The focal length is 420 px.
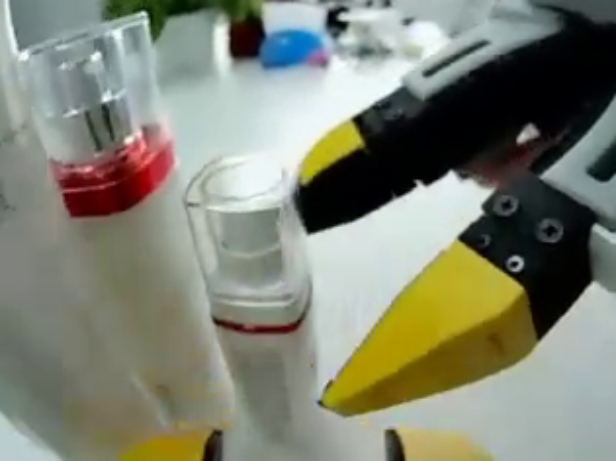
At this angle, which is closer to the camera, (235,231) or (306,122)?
(235,231)

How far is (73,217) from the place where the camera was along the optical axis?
0.313 feet

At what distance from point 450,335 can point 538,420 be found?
0.449ft

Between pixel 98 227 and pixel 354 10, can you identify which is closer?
pixel 98 227

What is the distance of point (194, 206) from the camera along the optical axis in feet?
0.333

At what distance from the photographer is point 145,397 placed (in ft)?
0.371

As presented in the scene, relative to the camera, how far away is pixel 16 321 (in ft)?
0.216

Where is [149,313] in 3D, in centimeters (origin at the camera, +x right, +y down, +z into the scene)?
(-4.8, 2.5, 11.7)

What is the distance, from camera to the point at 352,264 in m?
0.264

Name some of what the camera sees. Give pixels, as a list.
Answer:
- clear cap (255, 286)
- red band (110, 194)

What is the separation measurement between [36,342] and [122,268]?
0.123ft

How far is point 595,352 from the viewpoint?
187 millimetres

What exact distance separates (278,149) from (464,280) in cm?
36.2

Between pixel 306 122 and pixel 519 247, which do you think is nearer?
pixel 519 247

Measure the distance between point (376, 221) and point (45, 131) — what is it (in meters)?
0.247

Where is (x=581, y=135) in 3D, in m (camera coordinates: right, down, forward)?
(0.065, -0.023, 0.082)

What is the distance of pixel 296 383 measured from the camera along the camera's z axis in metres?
0.130

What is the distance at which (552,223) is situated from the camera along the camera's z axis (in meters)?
0.076
